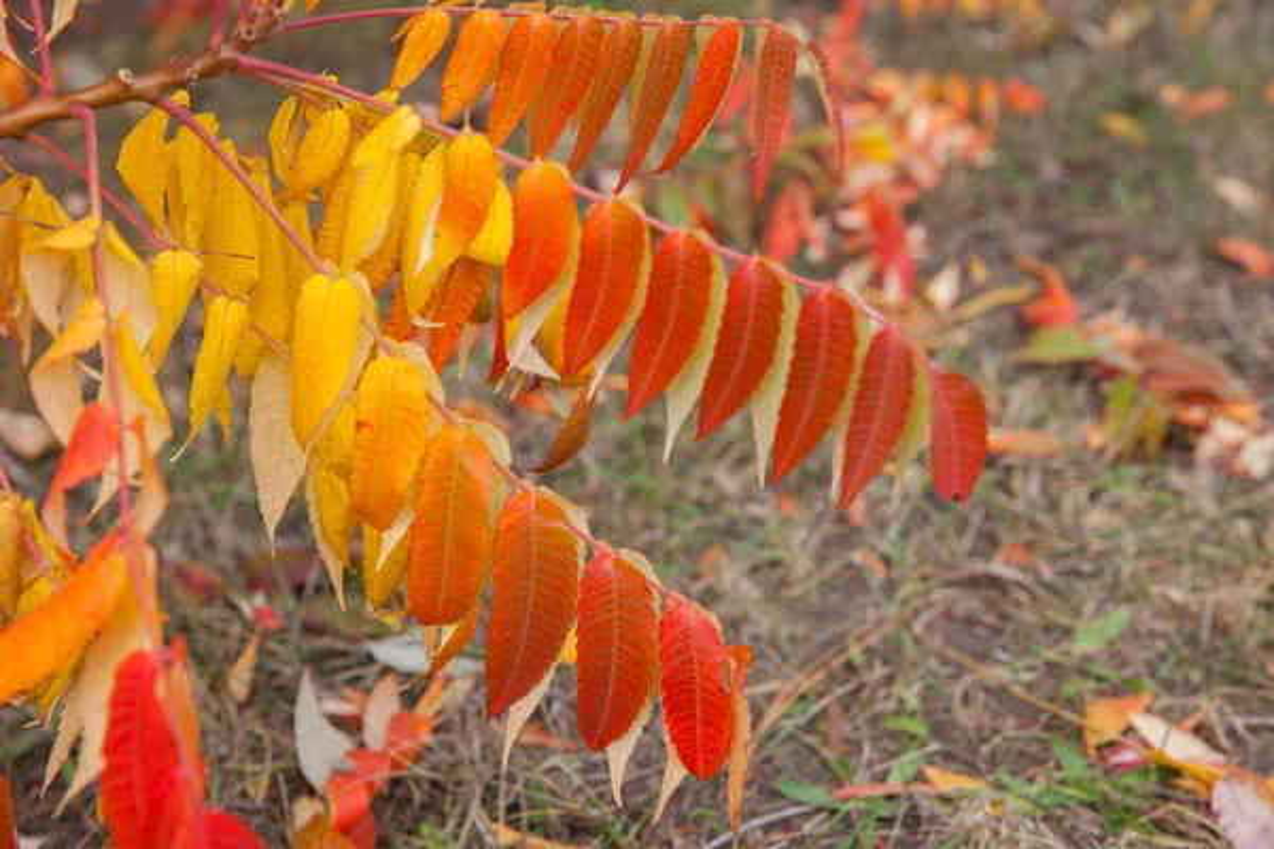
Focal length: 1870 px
- Does the spot at <132, 402> appear deeper in the image than the yellow leaf @ <272, 440>?
- no
- what is distance between the yellow leaf @ <272, 440> and the yellow leaflet @ <321, 351>
No need to be exact.
- 0.05 m
- Depth estimate for the yellow leaflet @ <321, 351>, please. No need to be exact.
- 0.64 m
